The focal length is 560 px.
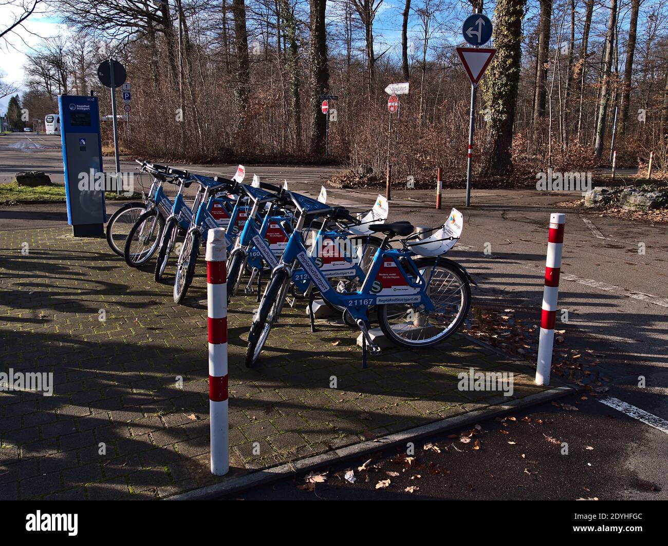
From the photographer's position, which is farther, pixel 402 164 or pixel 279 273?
pixel 402 164

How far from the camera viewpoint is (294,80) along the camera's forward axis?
2945 centimetres

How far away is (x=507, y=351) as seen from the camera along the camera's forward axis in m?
4.80

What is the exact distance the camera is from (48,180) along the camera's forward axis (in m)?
16.1

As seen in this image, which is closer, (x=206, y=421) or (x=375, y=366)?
(x=206, y=421)

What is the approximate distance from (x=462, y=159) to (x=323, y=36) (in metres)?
12.5

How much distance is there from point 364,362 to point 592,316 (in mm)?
2812

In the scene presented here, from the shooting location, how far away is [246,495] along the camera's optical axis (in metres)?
2.84

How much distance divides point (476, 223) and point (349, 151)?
13.2m

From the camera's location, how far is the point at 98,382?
401 cm

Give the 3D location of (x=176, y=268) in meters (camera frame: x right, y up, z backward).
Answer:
(-1.88, 0.05, -6.67)

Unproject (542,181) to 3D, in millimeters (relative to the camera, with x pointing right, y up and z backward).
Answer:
(7179, 3142, -19250)

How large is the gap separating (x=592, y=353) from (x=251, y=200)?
3.54 metres

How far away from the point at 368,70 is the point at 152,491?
1375 inches

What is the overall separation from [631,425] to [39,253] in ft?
24.4

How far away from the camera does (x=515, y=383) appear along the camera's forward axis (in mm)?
4125

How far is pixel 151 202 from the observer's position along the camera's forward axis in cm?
672

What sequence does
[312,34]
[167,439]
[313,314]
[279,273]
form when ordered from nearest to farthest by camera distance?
[167,439], [279,273], [313,314], [312,34]

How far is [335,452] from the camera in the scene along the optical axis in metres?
3.18

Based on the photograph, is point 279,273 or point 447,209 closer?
point 279,273

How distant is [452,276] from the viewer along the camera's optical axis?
482 cm

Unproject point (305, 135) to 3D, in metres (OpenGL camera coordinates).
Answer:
(-1.63, 7.86, -31.84)

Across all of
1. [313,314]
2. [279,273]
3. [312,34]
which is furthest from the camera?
[312,34]
